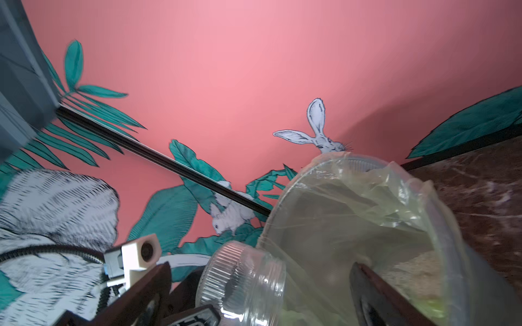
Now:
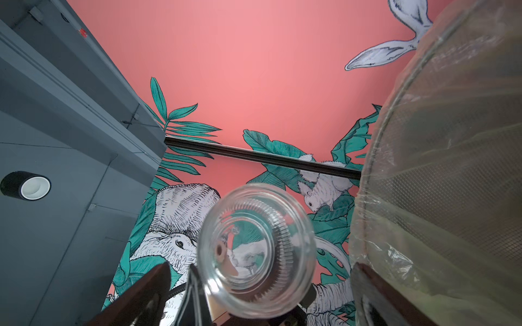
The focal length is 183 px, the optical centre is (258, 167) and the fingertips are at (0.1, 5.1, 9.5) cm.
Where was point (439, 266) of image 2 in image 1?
[295, 292]
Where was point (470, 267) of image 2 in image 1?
[308, 293]
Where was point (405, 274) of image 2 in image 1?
[278, 298]
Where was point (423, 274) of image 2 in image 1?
[286, 298]
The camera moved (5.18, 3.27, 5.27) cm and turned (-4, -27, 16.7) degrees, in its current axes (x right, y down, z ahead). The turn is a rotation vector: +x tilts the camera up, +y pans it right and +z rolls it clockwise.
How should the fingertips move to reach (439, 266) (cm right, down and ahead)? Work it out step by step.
Same point in image 1: (295, 292)
Lens distortion: small
With the camera's turn undone = (295, 292) rotated by (4, 27, -16.7) degrees = (444, 274)
Parallax in y = 274 − 266 = 8 px, too small to triangulate
Depth ≈ 18.4 cm
Right of the camera ≈ 18.3 cm
Down from the camera ≈ 9.3 cm
Offset = (right, down, depth) − fingertips = (18.3, 9.3, 18.4) − (0.1, 5.1, 9.5) = (18.2, 4.2, 8.9) cm
Is that point where the fingertips would close? no
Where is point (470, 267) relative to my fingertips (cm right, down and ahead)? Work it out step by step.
Same point in image 1: (308, 293)
Lens distortion: small
With the camera's turn undone = (308, 293) rotated by (4, 27, -16.7) degrees = (467, 276)
Parallax in y = 276 − 267 = 9 px, too small to triangulate
Depth ≈ 18.2 cm
Right of the camera ≈ 21.2 cm
Down from the camera ≈ 9.3 cm
Offset = (right, down, depth) − fingertips = (21.2, 9.3, 18.2) − (0.1, 5.1, 9.5) = (21.1, 4.2, 8.7) cm
Is that point where the fingertips would close? no
